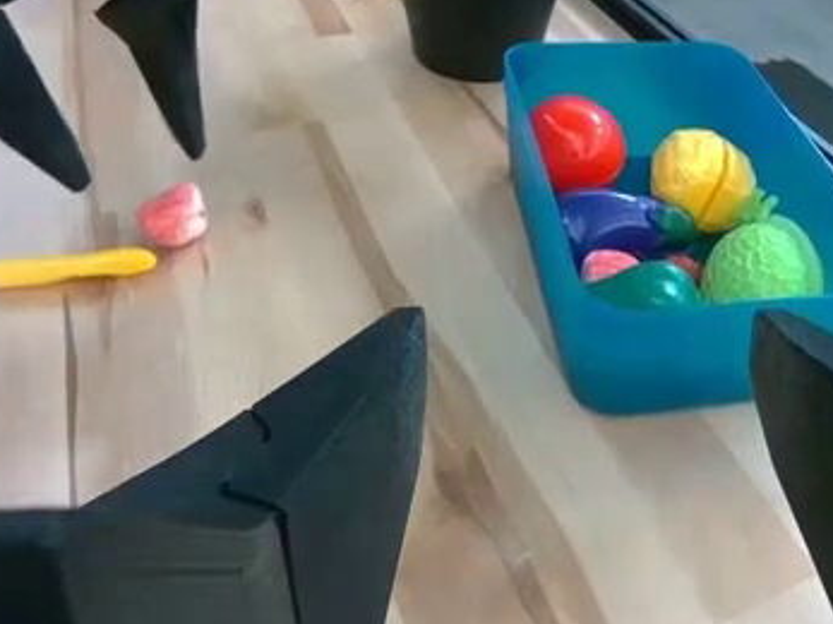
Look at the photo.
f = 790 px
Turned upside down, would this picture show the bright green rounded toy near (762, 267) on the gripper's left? yes
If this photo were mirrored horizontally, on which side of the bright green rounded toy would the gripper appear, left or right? right
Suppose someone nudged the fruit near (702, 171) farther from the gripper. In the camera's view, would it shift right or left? right
